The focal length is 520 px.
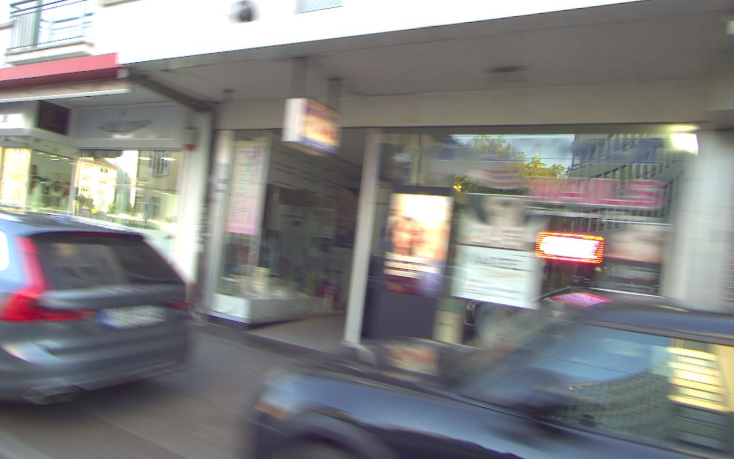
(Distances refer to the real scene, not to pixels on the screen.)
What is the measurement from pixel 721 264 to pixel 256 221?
5.60 metres

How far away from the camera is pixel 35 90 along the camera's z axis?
8.49 meters

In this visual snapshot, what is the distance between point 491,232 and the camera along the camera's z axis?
6181 mm

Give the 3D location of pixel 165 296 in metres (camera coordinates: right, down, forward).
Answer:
(-1.59, 0.51, 3.97)

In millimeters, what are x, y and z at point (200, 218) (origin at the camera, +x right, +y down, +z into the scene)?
(-2622, -170, 8048)

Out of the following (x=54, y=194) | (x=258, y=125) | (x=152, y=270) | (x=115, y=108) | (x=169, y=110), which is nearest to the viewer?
(x=152, y=270)

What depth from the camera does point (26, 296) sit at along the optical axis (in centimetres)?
322

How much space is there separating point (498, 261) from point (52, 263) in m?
4.56

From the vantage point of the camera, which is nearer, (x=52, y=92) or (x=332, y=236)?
(x=52, y=92)

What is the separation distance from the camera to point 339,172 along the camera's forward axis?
430 inches

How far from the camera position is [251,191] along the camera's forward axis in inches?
308

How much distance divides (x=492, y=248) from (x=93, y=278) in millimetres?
4263

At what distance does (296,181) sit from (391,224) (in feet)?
11.0

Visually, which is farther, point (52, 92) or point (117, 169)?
point (117, 169)

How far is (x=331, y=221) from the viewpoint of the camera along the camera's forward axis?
12.3 metres

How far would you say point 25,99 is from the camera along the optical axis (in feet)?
27.4

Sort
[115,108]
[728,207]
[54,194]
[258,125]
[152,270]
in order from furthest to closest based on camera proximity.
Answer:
[54,194], [115,108], [258,125], [728,207], [152,270]

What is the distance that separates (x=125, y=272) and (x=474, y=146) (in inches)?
163

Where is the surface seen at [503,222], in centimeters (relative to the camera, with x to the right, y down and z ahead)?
(155, -7, 613)

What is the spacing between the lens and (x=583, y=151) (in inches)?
224

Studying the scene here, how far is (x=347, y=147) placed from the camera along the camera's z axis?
27.3 feet

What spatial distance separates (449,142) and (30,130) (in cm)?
733

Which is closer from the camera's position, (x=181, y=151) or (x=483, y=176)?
(x=483, y=176)
